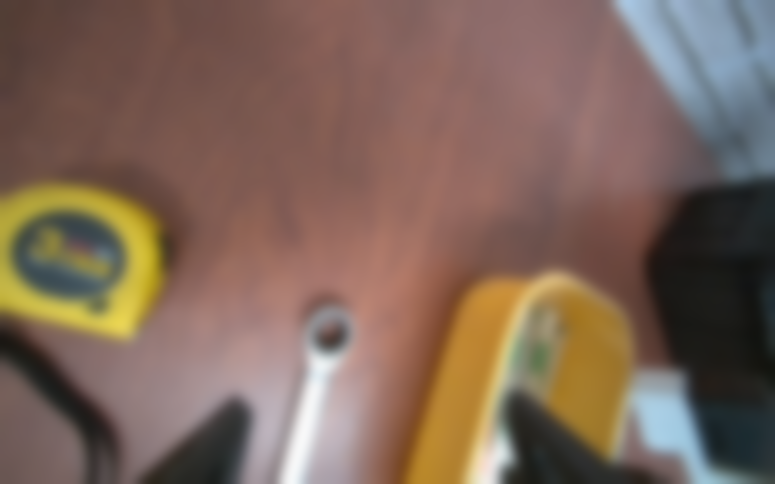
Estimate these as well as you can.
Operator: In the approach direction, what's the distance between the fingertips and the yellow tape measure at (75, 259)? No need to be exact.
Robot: approximately 34 mm
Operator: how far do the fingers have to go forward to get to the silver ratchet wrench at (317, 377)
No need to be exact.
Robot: approximately 58 mm
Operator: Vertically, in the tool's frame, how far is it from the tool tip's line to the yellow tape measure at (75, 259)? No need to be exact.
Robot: up: 33 mm
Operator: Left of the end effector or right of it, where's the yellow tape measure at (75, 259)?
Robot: left
